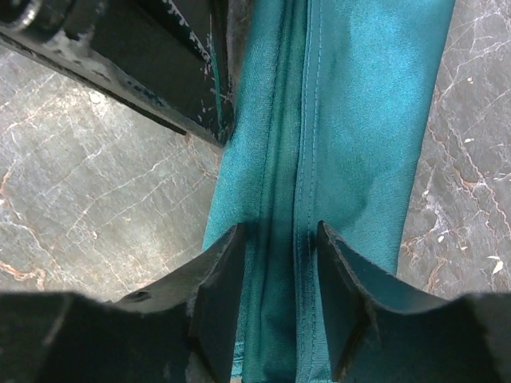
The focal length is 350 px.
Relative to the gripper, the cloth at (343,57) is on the right.
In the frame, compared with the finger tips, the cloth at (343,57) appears higher.
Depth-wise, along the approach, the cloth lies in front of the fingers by 5.9 centimetres.
